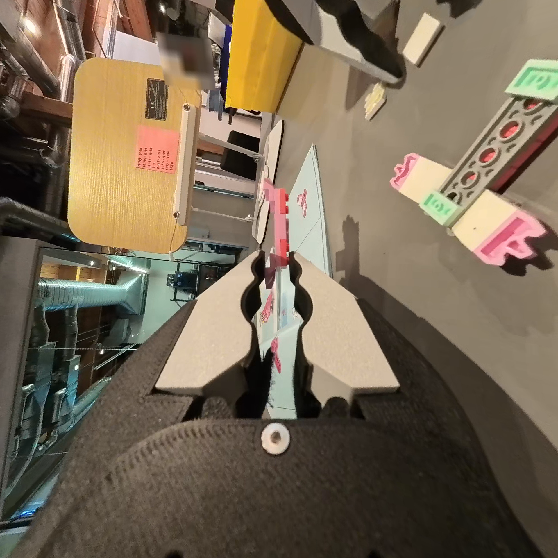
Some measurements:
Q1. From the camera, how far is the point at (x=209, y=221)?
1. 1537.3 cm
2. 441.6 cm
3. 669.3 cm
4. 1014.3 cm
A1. 2.

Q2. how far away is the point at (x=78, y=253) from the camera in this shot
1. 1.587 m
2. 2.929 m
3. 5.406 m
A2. 2.

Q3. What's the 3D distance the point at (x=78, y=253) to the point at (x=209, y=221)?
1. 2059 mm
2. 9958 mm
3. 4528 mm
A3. 1.

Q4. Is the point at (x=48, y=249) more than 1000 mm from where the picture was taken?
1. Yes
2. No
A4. 1.

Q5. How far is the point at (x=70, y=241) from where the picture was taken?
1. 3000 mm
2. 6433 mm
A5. 1.

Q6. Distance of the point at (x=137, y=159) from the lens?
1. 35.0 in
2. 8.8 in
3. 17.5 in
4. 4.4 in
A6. 3.

